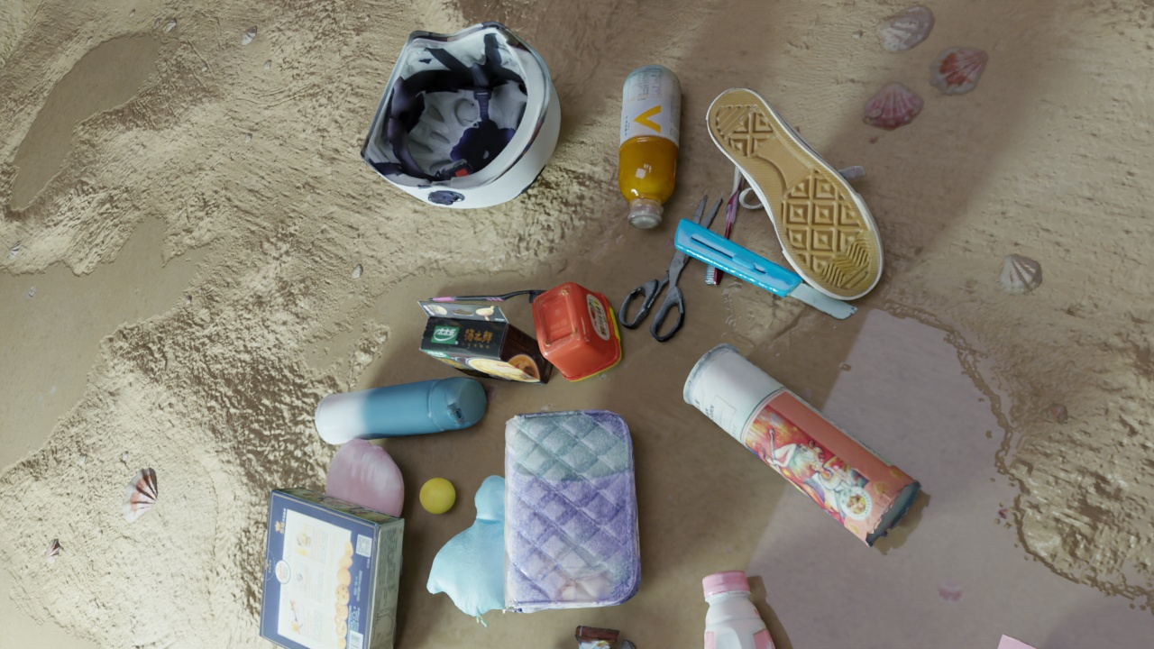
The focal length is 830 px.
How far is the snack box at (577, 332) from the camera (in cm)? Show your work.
Edges: (561, 284), (592, 376)
True size across the view ≈ 10.5 cm
Apparent size = √((592 − 561)² + (376 − 284)²) = 97 px
Depth = focal length × true size ÷ apparent size = 830 × 10.5 ÷ 97 = 89.8 cm
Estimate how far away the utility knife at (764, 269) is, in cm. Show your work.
Edges: (675, 230), (848, 317)
True size across the view ≈ 19.6 cm
Apparent size = √((848 − 675)² + (317 − 230)²) = 194 px
Depth = focal length × true size ÷ apparent size = 830 × 19.6 ÷ 194 = 83.9 cm
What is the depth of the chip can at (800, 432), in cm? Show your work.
Edges: (694, 364), (901, 519)
True size across the view ≈ 23.3 cm
Apparent size = √((901 − 694)² + (519 − 364)²) = 259 px
Depth = focal length × true size ÷ apparent size = 830 × 23.3 ÷ 259 = 74.7 cm
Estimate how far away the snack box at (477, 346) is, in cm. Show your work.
Edges: (419, 347), (551, 366)
True size across the view ≈ 14.8 cm
Apparent size = √((551 − 419)² + (366 − 347)²) = 133 px
Depth = focal length × true size ÷ apparent size = 830 × 14.8 ÷ 133 = 92.4 cm
